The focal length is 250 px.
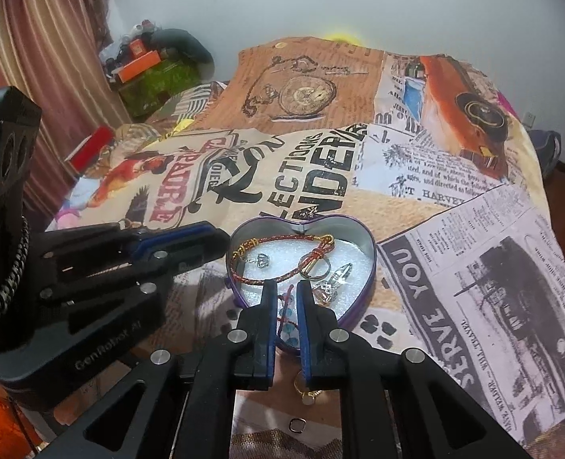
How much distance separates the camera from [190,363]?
0.225 feet

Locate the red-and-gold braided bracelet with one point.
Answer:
(274, 279)

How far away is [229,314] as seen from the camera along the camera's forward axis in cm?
16.3

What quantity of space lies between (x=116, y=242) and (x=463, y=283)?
23.8 centimetres

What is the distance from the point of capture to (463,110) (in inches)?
15.81

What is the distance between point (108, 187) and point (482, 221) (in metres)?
0.493

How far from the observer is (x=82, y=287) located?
2.78 inches

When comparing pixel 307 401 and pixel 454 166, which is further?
pixel 454 166

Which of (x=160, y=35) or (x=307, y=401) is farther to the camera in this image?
(x=160, y=35)

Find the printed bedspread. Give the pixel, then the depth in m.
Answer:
(469, 244), 0.166 m

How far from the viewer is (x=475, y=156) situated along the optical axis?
1.142 ft

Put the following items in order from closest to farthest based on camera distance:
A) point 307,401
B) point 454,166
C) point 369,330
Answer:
1. point 307,401
2. point 369,330
3. point 454,166

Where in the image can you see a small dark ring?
[297, 426]

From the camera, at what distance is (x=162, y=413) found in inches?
1.87

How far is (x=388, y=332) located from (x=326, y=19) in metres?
1.431

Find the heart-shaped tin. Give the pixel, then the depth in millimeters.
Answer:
[364,240], 158 millimeters

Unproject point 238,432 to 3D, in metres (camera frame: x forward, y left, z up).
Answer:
(0.105, 0.026, -0.118)

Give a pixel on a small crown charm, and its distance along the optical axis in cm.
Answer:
(263,260), 16.4 cm

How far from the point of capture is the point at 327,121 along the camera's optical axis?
1.406 ft

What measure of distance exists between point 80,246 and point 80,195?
2.681 feet

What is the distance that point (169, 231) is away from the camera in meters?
0.133

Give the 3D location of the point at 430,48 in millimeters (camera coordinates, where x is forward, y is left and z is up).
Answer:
(829, -764, 931)

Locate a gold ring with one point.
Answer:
(306, 393)
